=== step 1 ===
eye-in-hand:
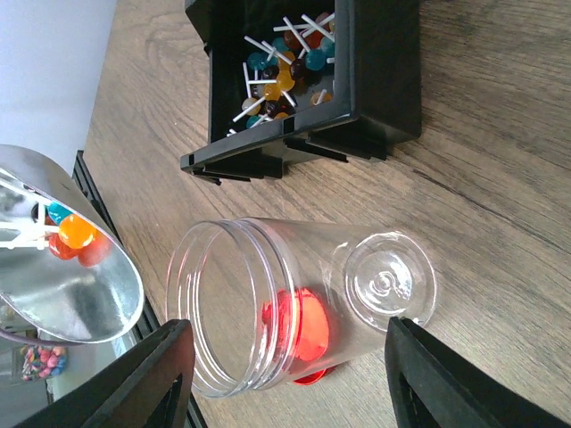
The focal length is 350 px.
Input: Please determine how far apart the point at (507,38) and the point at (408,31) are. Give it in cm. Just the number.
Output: 4.7
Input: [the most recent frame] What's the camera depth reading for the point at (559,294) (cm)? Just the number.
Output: 14.4
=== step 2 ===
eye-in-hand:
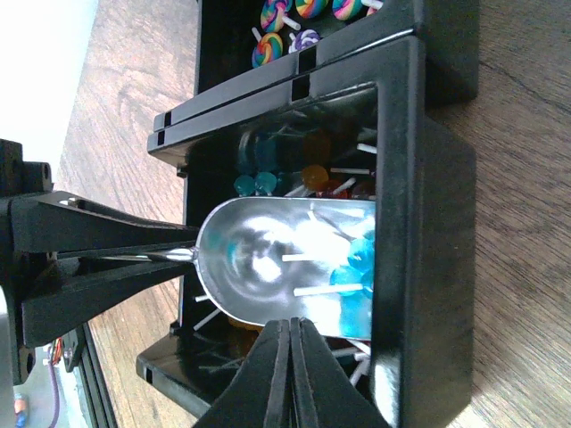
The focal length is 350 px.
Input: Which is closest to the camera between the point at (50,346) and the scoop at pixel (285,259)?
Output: scoop at pixel (285,259)
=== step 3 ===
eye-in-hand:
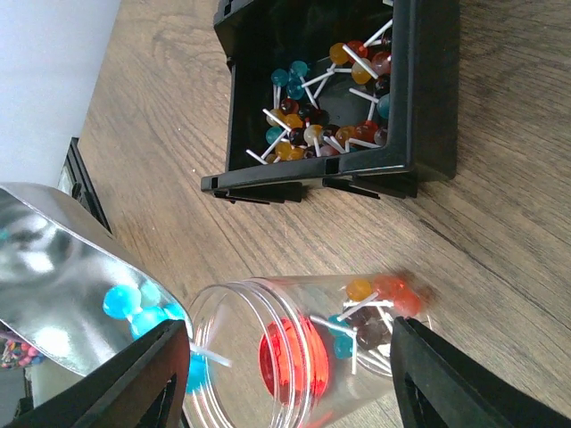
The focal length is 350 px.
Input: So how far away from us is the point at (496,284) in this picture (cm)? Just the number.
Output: 17.1
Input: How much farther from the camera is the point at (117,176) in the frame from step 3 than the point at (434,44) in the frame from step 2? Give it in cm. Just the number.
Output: 45.6
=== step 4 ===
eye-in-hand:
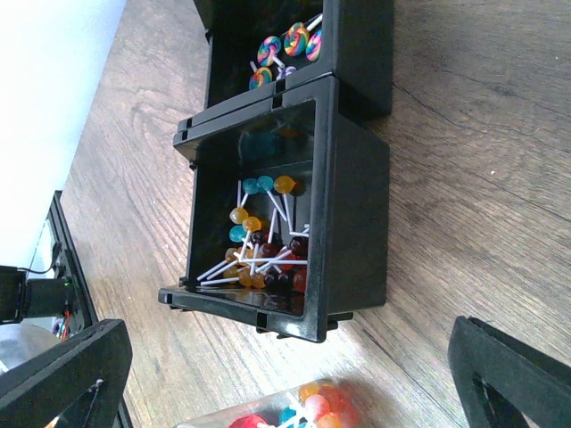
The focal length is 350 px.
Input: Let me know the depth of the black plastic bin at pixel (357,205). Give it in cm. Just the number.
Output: 18.3
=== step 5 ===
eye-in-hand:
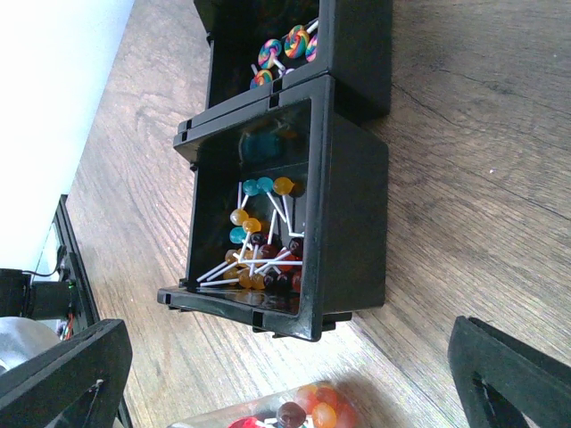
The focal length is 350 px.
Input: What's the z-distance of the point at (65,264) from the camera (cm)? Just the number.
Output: 64.4
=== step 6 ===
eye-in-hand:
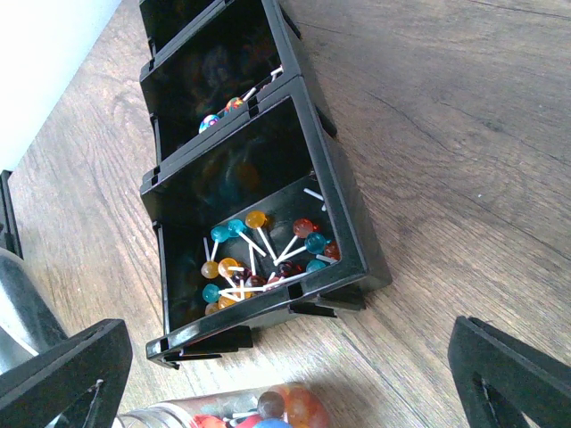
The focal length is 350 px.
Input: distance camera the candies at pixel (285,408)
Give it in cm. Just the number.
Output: 19.3
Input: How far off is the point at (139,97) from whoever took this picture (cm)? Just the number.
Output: 47.4
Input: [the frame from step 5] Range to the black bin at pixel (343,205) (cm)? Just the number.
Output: 17.4
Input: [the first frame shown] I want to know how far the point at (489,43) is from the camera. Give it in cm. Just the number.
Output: 17.0
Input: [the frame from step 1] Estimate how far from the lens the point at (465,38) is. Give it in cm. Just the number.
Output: 17.9
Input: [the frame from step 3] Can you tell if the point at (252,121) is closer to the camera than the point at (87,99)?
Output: yes
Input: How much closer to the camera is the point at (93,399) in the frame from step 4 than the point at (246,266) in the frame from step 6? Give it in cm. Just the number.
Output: 19.4
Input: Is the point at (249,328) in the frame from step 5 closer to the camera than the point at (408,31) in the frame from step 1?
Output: no
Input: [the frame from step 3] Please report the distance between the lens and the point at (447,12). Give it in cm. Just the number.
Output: 17.6
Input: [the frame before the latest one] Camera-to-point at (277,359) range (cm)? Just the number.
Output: 26.0
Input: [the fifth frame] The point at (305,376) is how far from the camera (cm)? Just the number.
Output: 24.0
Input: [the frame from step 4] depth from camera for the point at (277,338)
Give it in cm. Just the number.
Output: 26.4
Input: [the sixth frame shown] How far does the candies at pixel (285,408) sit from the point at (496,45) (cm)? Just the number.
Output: 25.8
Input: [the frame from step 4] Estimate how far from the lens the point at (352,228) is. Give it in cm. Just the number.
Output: 17.8
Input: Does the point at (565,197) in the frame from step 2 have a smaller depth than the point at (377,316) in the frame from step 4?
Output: yes
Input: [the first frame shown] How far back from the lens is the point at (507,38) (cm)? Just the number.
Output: 16.5
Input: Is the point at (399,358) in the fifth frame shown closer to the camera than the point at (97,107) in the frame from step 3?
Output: yes
